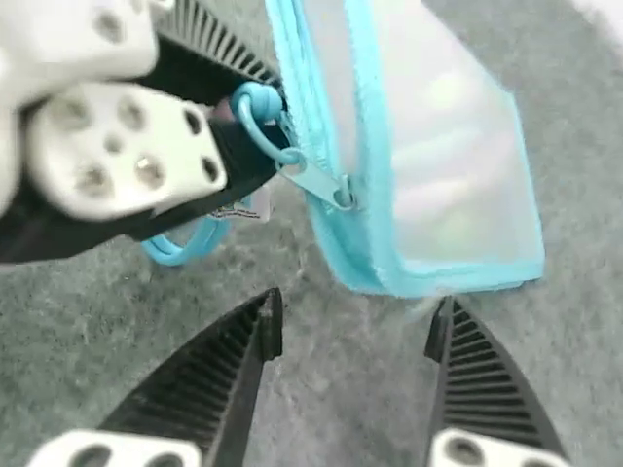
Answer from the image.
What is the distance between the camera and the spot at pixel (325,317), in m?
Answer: 0.233 meters.
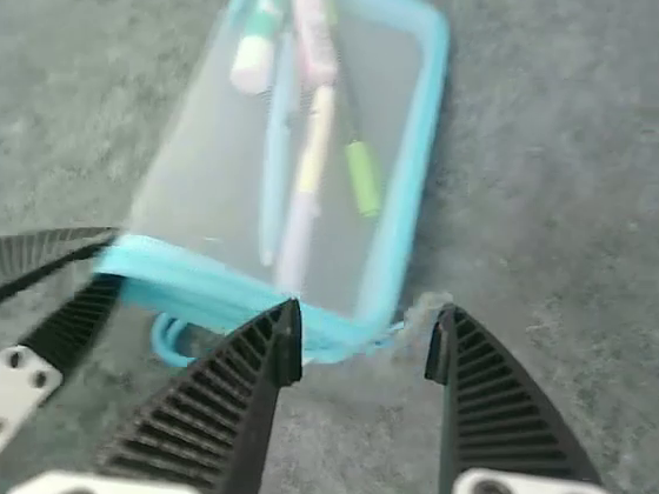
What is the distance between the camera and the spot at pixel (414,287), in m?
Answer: 0.301 meters.
